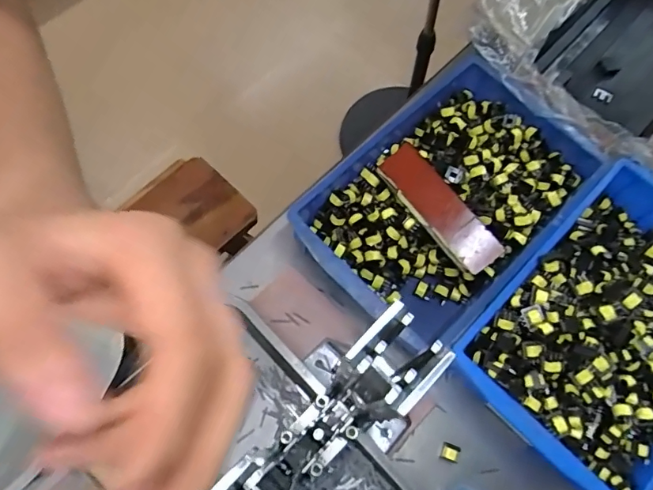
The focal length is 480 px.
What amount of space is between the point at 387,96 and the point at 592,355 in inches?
55.45

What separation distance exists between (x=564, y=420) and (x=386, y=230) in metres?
0.278

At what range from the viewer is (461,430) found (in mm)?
571

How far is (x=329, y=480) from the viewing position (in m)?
0.534

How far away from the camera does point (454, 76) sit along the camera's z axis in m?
0.676

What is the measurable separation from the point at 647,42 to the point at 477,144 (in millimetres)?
358

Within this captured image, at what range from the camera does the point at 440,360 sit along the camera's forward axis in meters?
0.270

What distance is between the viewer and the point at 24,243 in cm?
16.2

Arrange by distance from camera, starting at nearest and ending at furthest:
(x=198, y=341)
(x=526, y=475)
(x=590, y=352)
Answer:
1. (x=198, y=341)
2. (x=590, y=352)
3. (x=526, y=475)

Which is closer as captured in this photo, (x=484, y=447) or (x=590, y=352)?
(x=590, y=352)

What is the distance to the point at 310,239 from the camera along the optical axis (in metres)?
0.564

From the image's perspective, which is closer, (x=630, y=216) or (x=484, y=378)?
(x=484, y=378)

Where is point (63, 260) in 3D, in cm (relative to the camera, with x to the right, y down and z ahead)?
(-8.9, 0.5, 16.4)

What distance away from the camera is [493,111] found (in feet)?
2.162

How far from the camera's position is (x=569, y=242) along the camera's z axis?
0.577 metres

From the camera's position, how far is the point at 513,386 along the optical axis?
0.512 metres

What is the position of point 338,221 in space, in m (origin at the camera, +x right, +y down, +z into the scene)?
(0.015, -0.029, 0.604)

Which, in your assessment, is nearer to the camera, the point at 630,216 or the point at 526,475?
the point at 526,475

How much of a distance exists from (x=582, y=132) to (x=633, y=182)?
0.295ft

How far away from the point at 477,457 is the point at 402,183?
33.5cm

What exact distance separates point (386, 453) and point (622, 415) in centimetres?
24.6

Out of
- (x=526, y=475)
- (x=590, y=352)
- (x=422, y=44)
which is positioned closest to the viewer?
(x=590, y=352)

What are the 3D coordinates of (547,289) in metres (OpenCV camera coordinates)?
(0.243, 0.049, 0.531)
